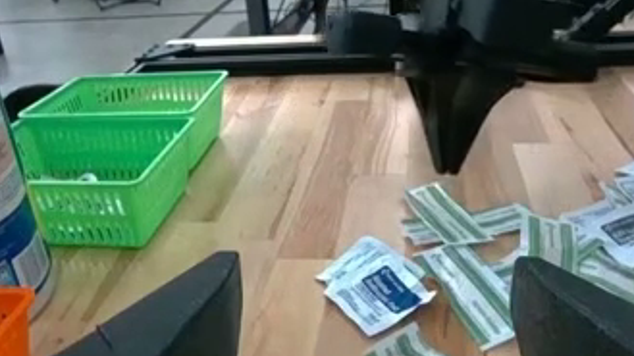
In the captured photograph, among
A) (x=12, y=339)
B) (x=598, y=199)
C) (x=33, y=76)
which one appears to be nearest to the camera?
(x=12, y=339)

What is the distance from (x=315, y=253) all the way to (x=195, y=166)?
0.182 meters

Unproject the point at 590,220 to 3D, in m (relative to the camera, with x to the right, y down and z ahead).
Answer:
(0.184, 0.029, 0.416)

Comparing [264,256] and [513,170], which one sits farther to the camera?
[513,170]

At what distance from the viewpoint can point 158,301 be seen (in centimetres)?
8.4

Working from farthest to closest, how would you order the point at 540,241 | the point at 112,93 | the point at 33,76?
the point at 33,76, the point at 112,93, the point at 540,241

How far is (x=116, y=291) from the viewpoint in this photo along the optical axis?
1.293 ft

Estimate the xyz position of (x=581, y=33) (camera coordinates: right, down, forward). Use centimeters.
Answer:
(30.7, -16.8, 71.8)

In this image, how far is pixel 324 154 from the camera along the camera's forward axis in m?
0.553

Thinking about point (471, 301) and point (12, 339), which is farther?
point (471, 301)

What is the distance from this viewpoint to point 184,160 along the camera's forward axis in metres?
0.498

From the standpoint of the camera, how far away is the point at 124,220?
1.395ft

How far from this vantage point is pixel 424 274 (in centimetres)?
38.4

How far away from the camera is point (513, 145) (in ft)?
1.786

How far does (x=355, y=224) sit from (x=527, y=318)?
34.5cm

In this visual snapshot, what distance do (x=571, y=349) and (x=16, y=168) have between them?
33.8cm

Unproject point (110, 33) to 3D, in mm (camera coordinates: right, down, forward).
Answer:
(-1270, -890, 3882)

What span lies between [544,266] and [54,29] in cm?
440.3

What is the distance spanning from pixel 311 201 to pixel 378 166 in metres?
0.076

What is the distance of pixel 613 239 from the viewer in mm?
393

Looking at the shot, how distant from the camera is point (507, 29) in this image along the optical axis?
1.223 ft

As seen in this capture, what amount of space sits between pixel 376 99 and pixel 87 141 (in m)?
0.299

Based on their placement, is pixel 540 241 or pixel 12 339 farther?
pixel 540 241
